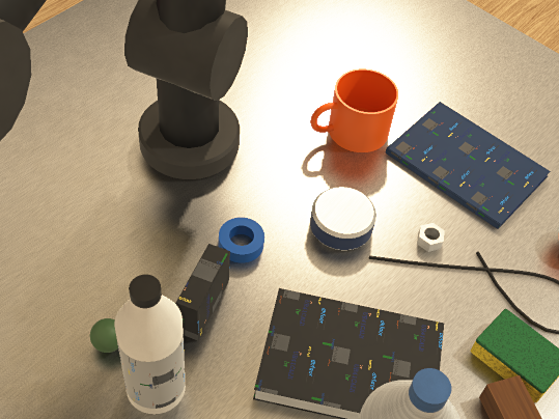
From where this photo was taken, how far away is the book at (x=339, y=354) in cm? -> ~95.5 cm
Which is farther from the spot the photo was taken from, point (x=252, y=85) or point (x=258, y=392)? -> point (x=252, y=85)
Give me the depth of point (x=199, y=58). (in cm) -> ~97.7 cm
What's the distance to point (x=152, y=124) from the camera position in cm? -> ~114.5 cm
